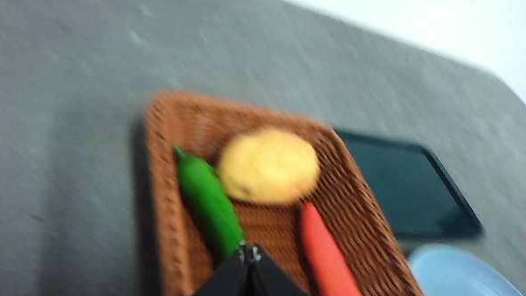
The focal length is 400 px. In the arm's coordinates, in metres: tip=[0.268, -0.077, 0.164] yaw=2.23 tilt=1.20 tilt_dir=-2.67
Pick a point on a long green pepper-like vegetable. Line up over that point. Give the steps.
Long green pepper-like vegetable: at (209, 205)
Going straight down, the gripper lands: below the image
Gap right in the image ≈ 0.021 m
Gap up in the image ≈ 0.124 m
Image right, in the arm's axes = (cos(yaw), sin(yaw)) = (cos(2.23), sin(2.23)) = (-0.612, 0.790)
Image up, in the arm's axes = (-sin(yaw), cos(yaw)) = (-0.790, -0.612)
Move = gap right × image right + gap up × image up = 0.021 × (-0.612, 0.790) + 0.124 × (-0.790, -0.612) = (-0.111, -0.059) m
New position = tip + move = (0.268, -0.077) + (-0.111, -0.059) = (0.157, -0.136) m
Distance to move = √((-0.111)² + (-0.059)²) = 0.126 m
Lined up already (within 0.02 m)? 0.126 ≥ 0.02, so no
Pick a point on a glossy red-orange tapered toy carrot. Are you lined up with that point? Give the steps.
Glossy red-orange tapered toy carrot: at (336, 274)
Going straight down, the gripper lands: below the image
Gap right in the image ≈ 0.128 m
Gap up in the image ≈ 0.092 m
Image right, in the arm's axes = (cos(yaw), sin(yaw)) = (cos(2.23), sin(2.23)) = (-0.612, 0.790)
Image up, in the arm's axes = (-sin(yaw), cos(yaw)) = (-0.790, -0.612)
Move = gap right × image right + gap up × image up = 0.128 × (-0.612, 0.790) + 0.092 × (-0.790, -0.612) = (-0.151, 0.045) m
New position = tip + move = (0.268, -0.077) + (-0.151, 0.045) = (0.117, -0.032) m
Distance to move = √((-0.151)² + 0.045²) = 0.158 m
Lined up (within 0.02 m)? 0.158 ≥ 0.02, so no
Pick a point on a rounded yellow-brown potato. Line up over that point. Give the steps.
Rounded yellow-brown potato: at (266, 167)
Going straight down, the gripper lands: below the image
Gap right in the image ≈ 0.058 m
Gap up in the image ≈ 0.156 m
Image right, in the arm's axes = (cos(yaw), sin(yaw)) = (cos(2.23), sin(2.23)) = (-0.612, 0.790)
Image up, in the arm's axes = (-sin(yaw), cos(yaw)) = (-0.790, -0.612)
Move = gap right × image right + gap up × image up = 0.058 × (-0.612, 0.790) + 0.156 × (-0.790, -0.612) = (-0.159, -0.050) m
New position = tip + move = (0.268, -0.077) + (-0.159, -0.050) = (0.109, -0.127) m
Distance to move = √((-0.159)² + (-0.050)²) = 0.167 m
Lined up already (within 0.02 m)? 0.167 ≥ 0.02, so no
